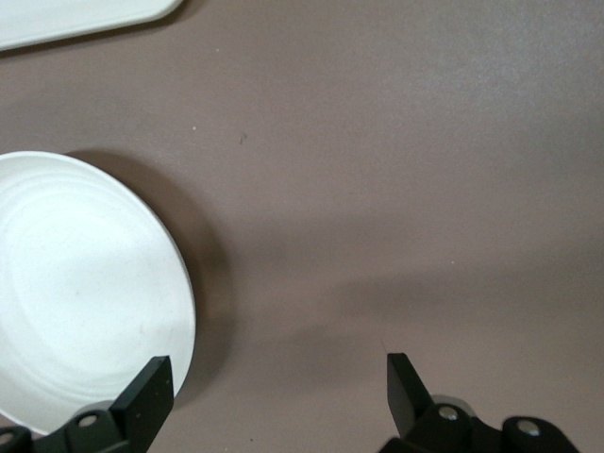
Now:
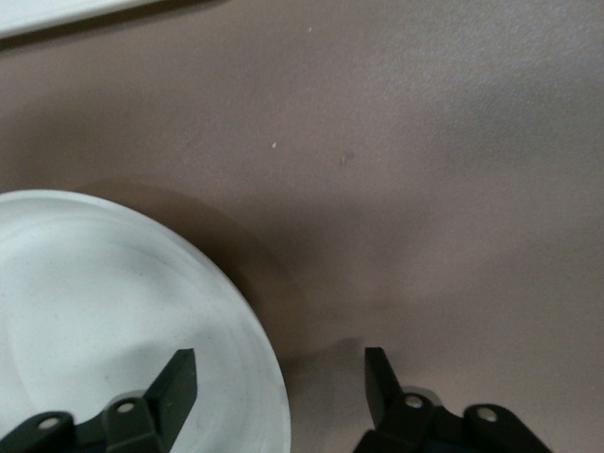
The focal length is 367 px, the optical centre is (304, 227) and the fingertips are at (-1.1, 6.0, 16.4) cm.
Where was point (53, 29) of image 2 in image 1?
[47, 43]
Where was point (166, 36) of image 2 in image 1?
[124, 50]
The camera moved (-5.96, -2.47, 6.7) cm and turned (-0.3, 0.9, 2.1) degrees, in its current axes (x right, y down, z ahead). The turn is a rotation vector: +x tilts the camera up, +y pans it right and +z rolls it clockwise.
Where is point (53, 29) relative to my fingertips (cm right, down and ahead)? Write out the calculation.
Same point in image 1: (47, 43)
Lens distortion: small, but there's too little parallax to triangulate reliably
Depth: about 15.6 cm
Right of the camera: about -10.8 cm
Down from the camera: about -8.5 cm
Offset = (right, down, depth) - fingertips = (-10.8, -8.5, 15.6) - (-1.1, 6.0, 16.4) = (-9.7, -14.5, -0.8) cm
Would the fingertips close on that exact spot? no
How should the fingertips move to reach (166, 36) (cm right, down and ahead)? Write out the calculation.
Same point in image 1: (124, 50)
Lens distortion: small
Corrected for the turn = (124, 50) rotated by (0.3, -0.9, -2.1) degrees = (110, 53)
Shift in x = 110 - 166 = -56 px
Pixels from centre = 110 - 304 = -194 px
Depth = (focal length * move right - pixels from centre * move ahead) / shift = (367 * (-5.96) - (-194) * 6.7) / (-56) = (-2187.32 - (-1299.8)) / (-56) = -887.52 / (-56) = 15.8 cm
Right of the camera: about -6.1 cm
Down from the camera: about -8.3 cm
Offset = (right, down, depth) - fingertips = (-6.1, -8.3, 15.8) - (-1.1, 6.0, 16.4) = (-5.0, -14.3, -0.6) cm
Would the fingertips close on that exact spot? no
